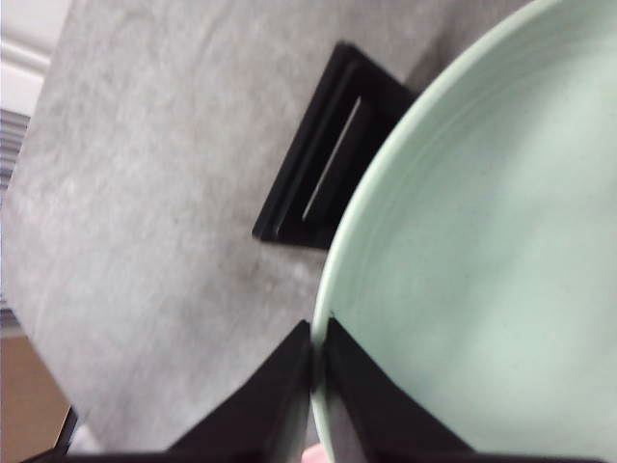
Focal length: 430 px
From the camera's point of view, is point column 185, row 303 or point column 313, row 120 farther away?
Point column 185, row 303
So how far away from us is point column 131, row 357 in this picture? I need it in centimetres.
42.5 cm
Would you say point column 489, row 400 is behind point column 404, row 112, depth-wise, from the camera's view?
No
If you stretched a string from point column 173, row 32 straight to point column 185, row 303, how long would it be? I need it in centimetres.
26.2 cm
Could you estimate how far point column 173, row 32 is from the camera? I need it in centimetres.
42.7 cm
